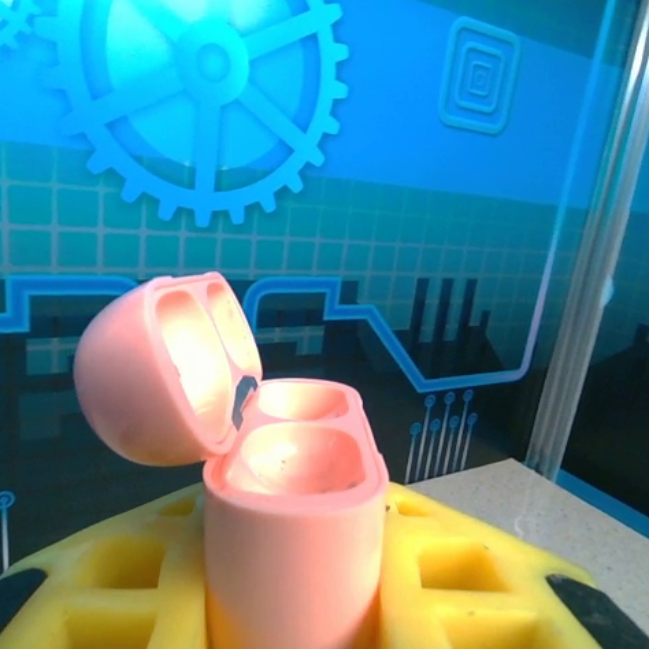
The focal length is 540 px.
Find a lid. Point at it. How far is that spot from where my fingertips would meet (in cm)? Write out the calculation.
Where the fingertips would meet: at (293, 515), depth ~ 9.3 cm
Lid: at (169, 364), depth ~ 6.0 cm
Ahead = object depth - fingertip depth = 6.0 - 9.3 = -3.3 cm
Right of the fingertips ~ -1.4 cm
Down from the fingertips ~ -2.9 cm
Total distance = sqrt(ahead**2 + right**2 + down**2) = sqrt((-3.3)**2 + (-1.4)**2 + (-2.9)**2) = 4.6 cm
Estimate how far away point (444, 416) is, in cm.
75.2
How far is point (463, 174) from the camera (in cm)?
65.0
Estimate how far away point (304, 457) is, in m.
0.071
